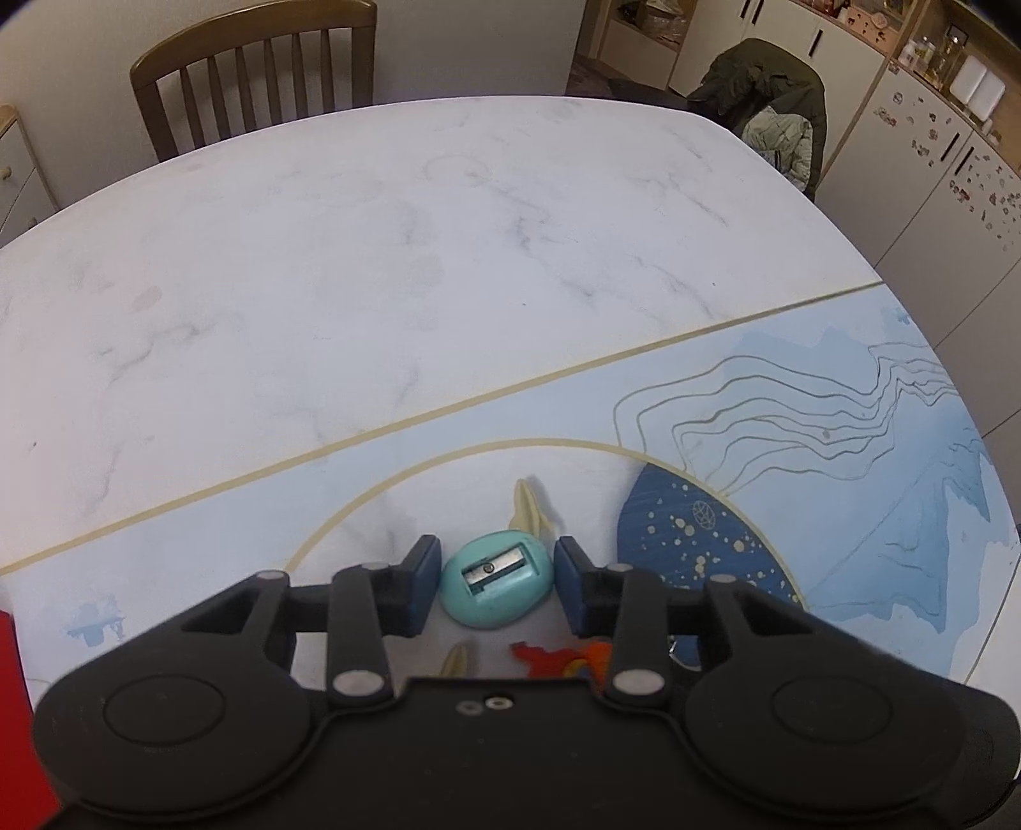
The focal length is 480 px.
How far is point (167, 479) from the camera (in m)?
0.162
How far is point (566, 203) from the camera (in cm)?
27.1
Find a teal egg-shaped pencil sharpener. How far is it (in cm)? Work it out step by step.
Location: (498, 578)
Endpoints: (443, 606), (546, 554)
Size in the image = √((546 - 443)² + (606 - 554)²) = 115 px
Real size ≈ 3.7 cm
Distance = focal length × real size / size in the image = 480 × 3.7 / 115 = 15.4 cm
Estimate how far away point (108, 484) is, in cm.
15.6
